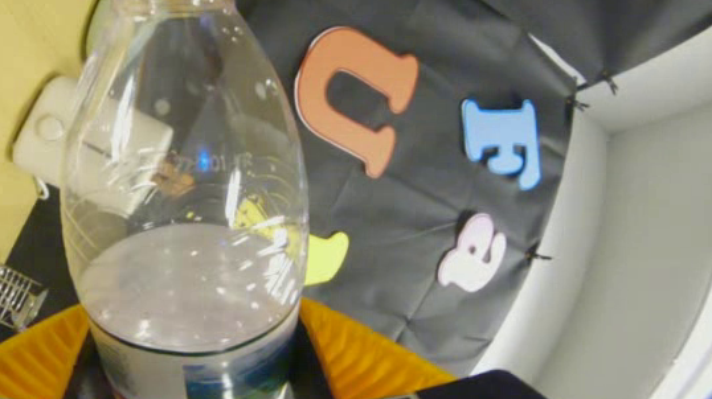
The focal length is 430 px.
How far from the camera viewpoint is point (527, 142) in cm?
134.0

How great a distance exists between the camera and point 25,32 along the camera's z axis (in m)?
0.288

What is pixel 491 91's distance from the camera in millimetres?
1228

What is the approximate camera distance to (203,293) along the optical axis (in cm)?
9.3

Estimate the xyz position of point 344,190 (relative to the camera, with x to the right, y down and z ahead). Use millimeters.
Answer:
(-24, -21, 967)

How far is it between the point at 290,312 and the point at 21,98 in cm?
43.1

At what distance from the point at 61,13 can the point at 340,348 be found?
46.6cm

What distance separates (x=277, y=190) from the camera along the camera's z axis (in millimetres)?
98

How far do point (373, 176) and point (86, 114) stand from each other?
3.065ft

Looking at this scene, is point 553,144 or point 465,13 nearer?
point 465,13

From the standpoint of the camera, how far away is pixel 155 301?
9.1cm

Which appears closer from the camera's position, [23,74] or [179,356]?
[179,356]

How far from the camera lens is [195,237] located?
89 mm

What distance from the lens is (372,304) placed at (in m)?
1.062

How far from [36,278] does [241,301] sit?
0.760 m

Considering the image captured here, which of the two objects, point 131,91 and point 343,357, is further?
point 343,357

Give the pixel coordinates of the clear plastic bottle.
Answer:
(183, 189)

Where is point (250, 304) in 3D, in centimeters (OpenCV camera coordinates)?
(-2.3, 2.9, 10.0)
